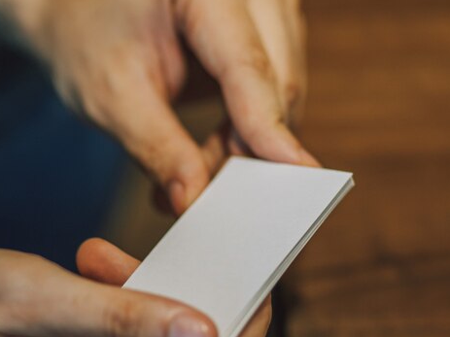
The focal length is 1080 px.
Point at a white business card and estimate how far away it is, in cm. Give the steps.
Pixel: (239, 239)
Opposite edges: (169, 297), (327, 169)
Size in pixels = √((327 - 169)² + (297 - 169)²) = 203 px
Actual size ≈ 6.3 cm
Distance = focal length × actual size / size in pixels = 1080 × 6.3 / 203 = 33.5 cm
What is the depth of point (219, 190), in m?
0.368
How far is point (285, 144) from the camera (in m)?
0.374
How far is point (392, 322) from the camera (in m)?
0.382
